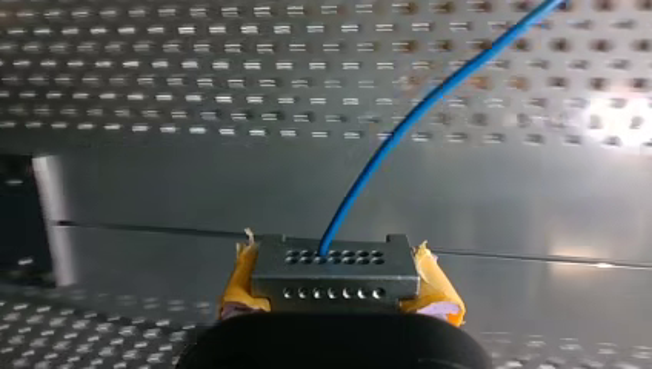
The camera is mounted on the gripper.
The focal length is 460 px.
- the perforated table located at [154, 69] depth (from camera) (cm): 29.1
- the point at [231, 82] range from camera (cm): 28.4
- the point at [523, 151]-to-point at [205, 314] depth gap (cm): 6.6
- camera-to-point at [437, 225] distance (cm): 28.1
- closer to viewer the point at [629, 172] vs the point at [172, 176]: point at [629, 172]
